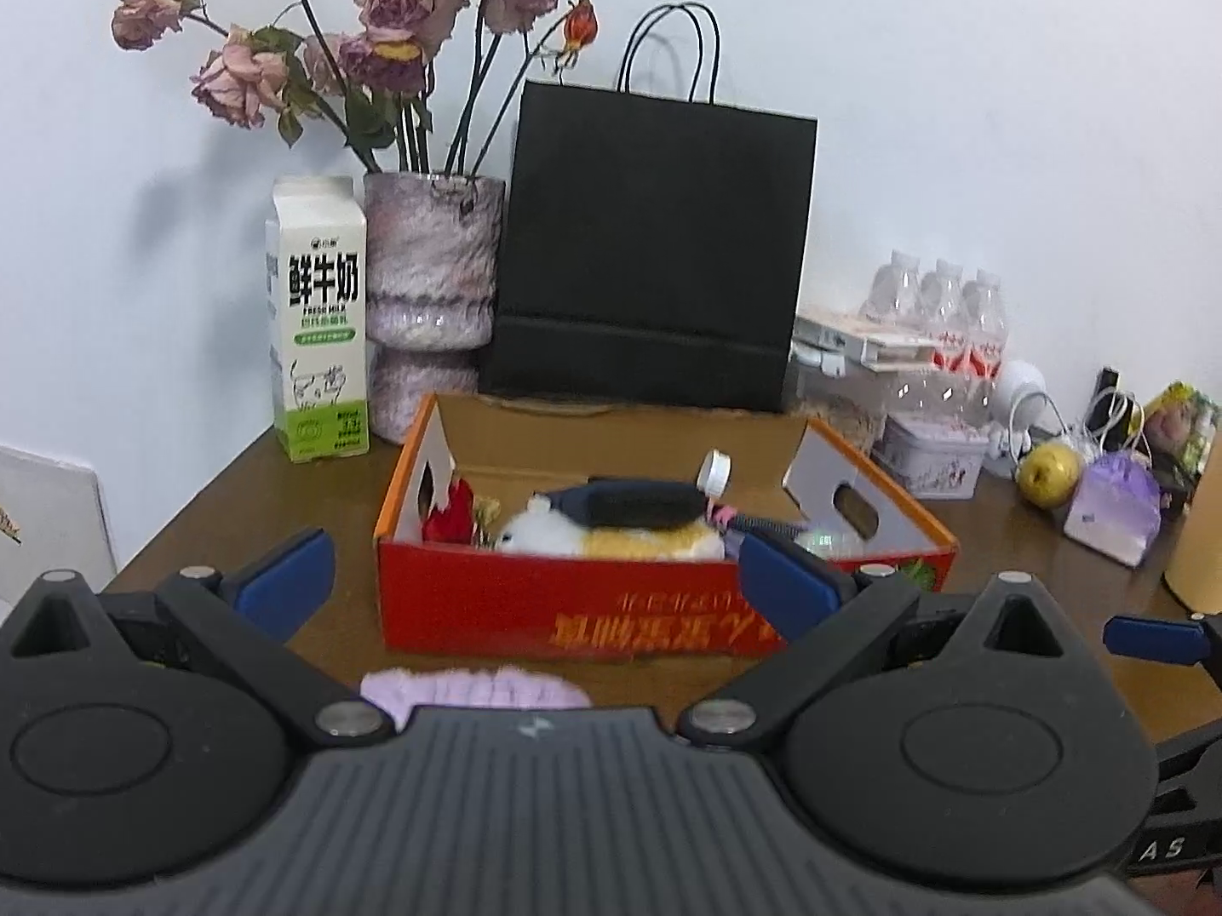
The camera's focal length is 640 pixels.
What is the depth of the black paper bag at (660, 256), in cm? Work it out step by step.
Real size ≈ 24.9 cm
Opposite edges: (504, 236), (800, 274)
Apparent size = √((800 - 504)² + (274 - 236)²) = 298 px
Distance = focal length · real size / apparent size = 640 · 24.9 / 298 = 53.5 cm
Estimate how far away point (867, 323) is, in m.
0.563
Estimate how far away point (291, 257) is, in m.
0.456
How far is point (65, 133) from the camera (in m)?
0.590
